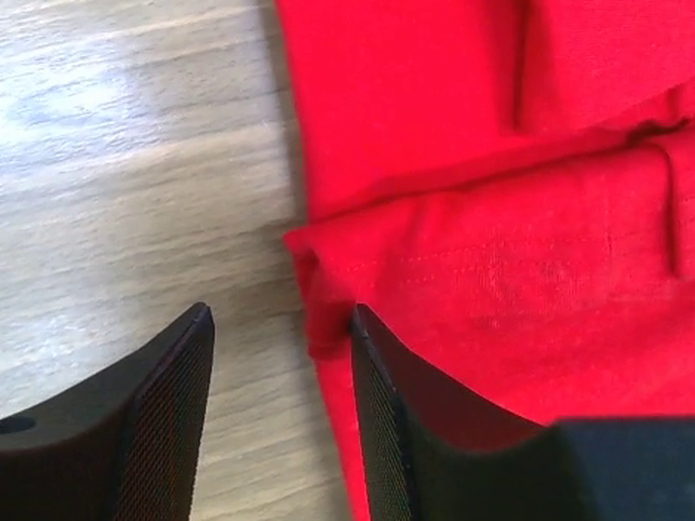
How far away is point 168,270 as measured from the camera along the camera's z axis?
161mm

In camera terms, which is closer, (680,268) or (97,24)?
(97,24)

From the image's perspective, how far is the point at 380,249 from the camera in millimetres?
156

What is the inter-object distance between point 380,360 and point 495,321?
0.257 feet

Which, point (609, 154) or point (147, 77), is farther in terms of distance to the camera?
point (609, 154)

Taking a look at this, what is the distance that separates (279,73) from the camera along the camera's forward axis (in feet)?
0.503

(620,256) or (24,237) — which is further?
(620,256)

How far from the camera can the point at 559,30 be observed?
14.5 centimetres

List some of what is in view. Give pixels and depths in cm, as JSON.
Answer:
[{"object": "red cloth", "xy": [492, 105], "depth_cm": 16.2}]

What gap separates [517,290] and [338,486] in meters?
0.089

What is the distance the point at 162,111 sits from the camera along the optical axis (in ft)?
0.488

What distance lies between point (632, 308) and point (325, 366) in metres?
0.096

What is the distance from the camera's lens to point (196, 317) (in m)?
0.131

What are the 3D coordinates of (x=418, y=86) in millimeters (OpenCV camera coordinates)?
(19, -47, 156)

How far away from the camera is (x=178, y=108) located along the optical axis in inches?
5.88

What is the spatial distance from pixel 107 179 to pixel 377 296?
3.12 inches

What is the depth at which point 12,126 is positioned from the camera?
14.0cm

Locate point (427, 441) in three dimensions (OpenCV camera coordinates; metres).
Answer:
(0.009, 0.020, 0.066)
